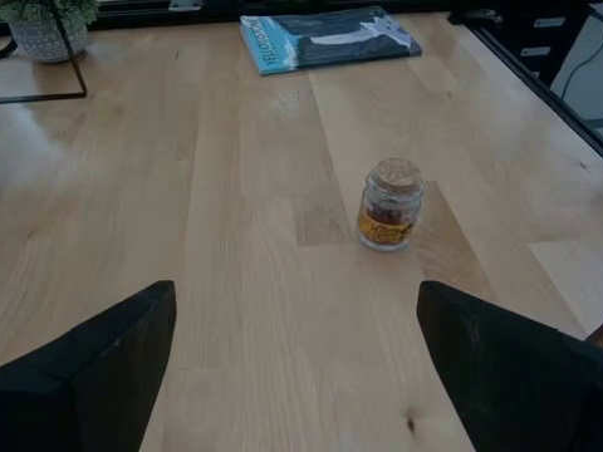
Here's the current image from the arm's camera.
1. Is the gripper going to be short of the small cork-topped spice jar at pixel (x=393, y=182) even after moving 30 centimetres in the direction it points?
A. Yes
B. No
B. No
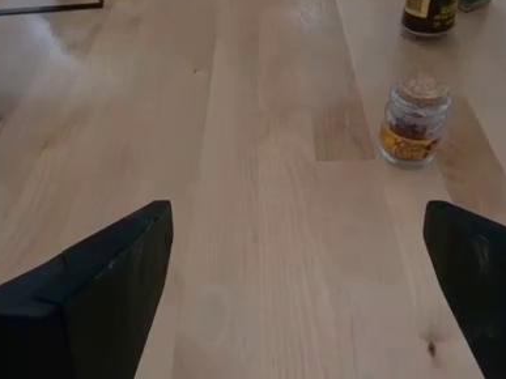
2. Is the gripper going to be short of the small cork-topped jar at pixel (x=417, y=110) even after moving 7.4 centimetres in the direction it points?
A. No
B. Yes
B. Yes
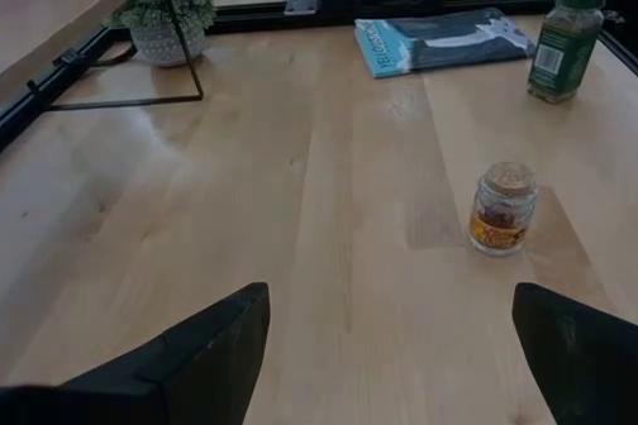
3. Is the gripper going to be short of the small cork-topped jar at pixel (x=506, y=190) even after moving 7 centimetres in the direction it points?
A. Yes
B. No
A. Yes
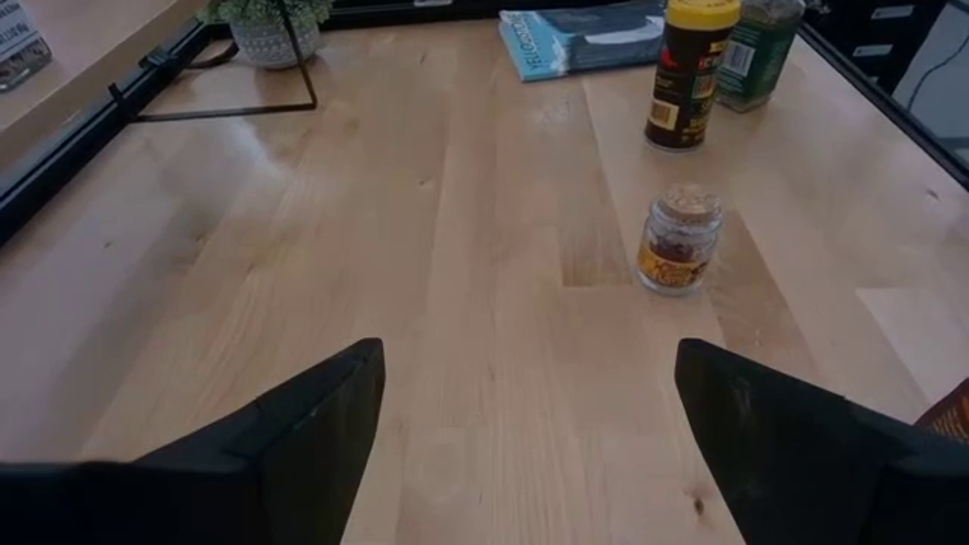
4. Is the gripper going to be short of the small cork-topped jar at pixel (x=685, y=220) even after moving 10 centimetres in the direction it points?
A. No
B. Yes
B. Yes
